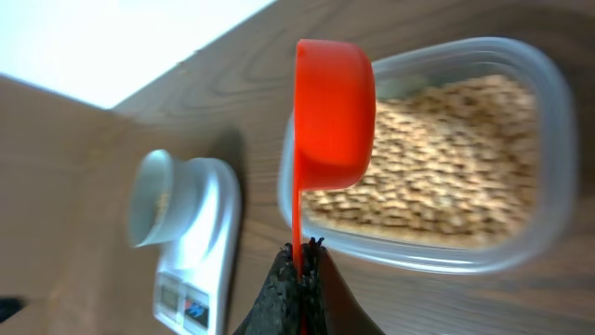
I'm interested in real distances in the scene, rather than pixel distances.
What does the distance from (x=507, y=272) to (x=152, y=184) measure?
40.5 cm

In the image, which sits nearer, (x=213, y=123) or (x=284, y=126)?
(x=284, y=126)

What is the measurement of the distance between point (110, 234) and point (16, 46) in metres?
0.480

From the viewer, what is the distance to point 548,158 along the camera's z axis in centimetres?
12.5

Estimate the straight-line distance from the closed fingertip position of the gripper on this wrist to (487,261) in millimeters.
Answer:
91

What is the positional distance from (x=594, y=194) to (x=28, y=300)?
1.227 meters

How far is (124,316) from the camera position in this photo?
52.8 centimetres

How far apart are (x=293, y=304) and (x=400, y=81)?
16.2cm

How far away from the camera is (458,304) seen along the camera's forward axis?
19.1cm

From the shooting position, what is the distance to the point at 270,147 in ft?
1.192

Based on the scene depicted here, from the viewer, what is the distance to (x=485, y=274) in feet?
0.607

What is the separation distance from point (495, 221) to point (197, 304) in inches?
12.76

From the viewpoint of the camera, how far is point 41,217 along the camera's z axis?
893 mm

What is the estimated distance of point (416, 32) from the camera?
0.262 metres

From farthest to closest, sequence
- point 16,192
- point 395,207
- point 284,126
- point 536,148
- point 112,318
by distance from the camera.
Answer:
point 16,192
point 112,318
point 284,126
point 395,207
point 536,148

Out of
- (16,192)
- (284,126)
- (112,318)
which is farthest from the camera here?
(16,192)

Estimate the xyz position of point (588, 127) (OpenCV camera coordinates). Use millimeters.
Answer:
(167, -22, 170)

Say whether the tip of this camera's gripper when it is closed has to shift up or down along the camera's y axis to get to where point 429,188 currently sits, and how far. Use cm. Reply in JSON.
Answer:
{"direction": "up", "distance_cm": 2.2}

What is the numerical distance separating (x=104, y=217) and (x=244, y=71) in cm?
57.1

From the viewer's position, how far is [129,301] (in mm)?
528

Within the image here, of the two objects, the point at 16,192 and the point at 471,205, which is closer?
the point at 471,205

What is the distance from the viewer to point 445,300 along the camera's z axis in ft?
0.644

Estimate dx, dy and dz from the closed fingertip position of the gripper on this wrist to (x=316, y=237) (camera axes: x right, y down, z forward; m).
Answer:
(0.014, 0.010, 0.095)

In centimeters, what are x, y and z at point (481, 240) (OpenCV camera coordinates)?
(9.1, 3.6, 14.6)

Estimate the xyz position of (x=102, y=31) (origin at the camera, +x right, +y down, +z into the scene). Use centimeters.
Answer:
(-36.9, -25.9, 57.4)

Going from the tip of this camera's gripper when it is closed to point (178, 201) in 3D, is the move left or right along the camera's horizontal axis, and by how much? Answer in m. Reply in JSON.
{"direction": "left", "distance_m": 0.130}

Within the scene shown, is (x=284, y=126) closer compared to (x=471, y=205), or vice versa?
(x=471, y=205)
